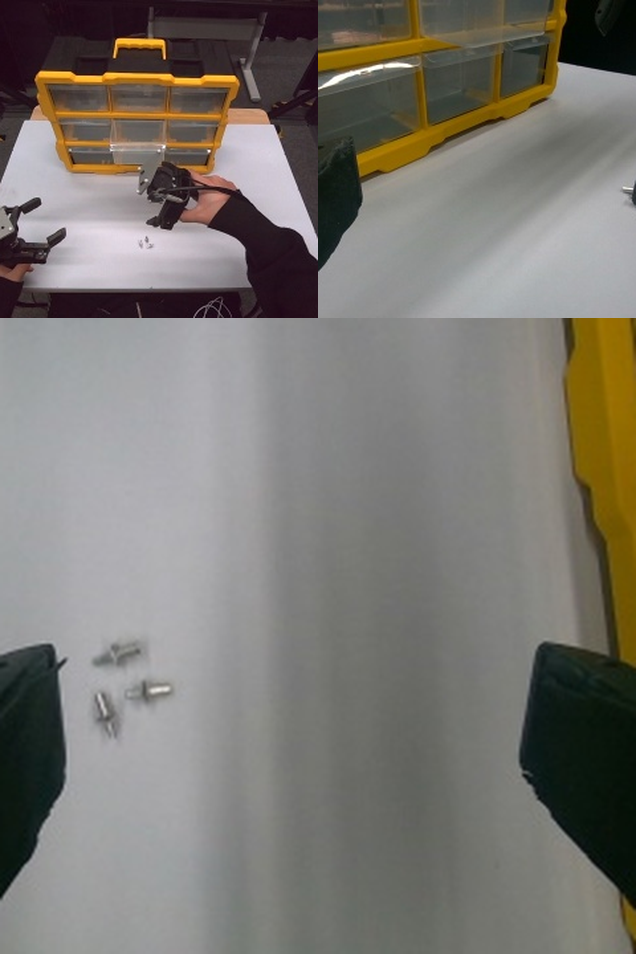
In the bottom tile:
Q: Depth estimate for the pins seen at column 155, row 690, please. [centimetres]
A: 21.1 centimetres.
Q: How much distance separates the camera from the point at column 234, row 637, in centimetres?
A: 22.2 centimetres.
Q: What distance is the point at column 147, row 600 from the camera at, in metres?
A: 0.215 metres.
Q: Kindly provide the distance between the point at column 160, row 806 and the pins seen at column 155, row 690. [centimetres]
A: 4.3 centimetres.
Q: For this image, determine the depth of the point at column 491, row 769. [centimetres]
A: 24.5 centimetres.
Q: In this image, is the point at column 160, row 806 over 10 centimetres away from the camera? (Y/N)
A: Y.
